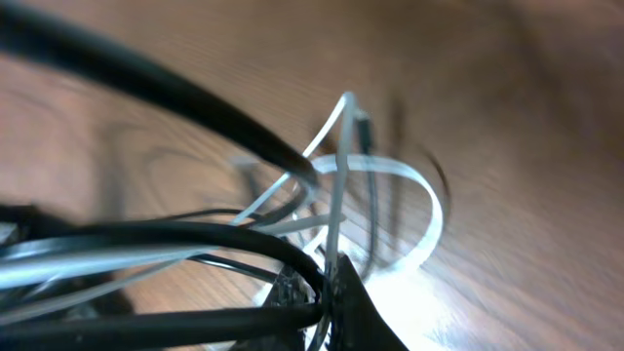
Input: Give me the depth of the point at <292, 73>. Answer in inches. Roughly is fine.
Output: 10 inches, roughly.
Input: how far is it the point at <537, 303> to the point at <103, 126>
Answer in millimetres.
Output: roughly 457 millimetres
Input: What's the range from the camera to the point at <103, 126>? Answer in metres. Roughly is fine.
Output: Depth: 0.39 metres.
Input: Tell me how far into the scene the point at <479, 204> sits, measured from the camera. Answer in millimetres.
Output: Looks like 190 millimetres.
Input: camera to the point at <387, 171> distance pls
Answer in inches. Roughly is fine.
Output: The depth is 9 inches.
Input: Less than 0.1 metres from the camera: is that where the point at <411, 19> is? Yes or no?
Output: no
